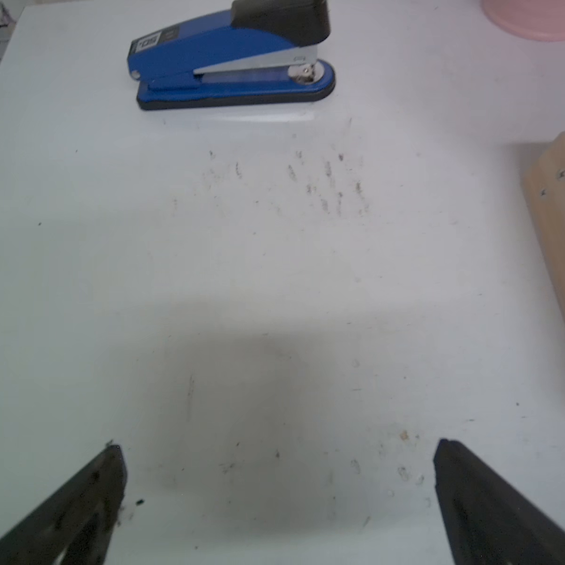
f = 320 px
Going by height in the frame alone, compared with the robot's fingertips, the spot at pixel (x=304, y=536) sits lower.
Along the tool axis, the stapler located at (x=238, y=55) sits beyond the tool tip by 19.8 cm.
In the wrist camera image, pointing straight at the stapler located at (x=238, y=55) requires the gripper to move up.
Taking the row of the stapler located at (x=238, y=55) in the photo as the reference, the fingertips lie below it.
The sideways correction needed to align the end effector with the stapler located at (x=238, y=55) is 3.2 cm to the left.
